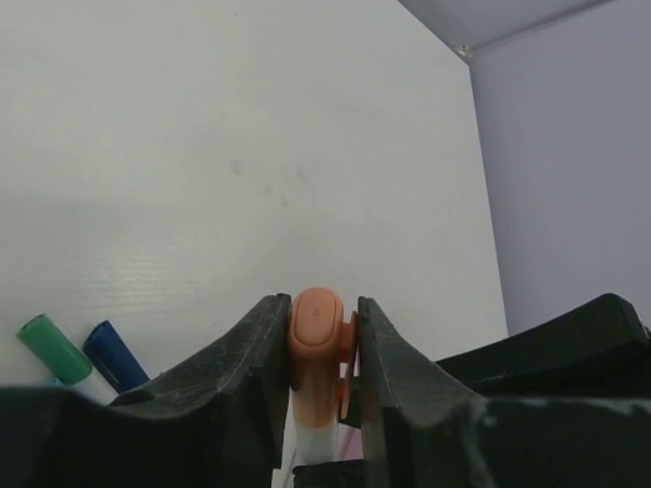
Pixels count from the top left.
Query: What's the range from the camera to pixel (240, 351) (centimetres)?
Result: Approximately 9.7 cm.
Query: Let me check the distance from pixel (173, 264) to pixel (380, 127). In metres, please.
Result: My estimate is 0.284 m.
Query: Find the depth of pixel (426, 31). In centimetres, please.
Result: About 62.5 cm from the camera.
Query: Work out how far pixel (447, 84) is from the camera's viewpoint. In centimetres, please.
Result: Somewhere near 65.9 cm.
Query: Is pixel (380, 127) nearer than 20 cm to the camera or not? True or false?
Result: False
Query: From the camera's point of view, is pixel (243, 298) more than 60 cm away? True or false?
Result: False
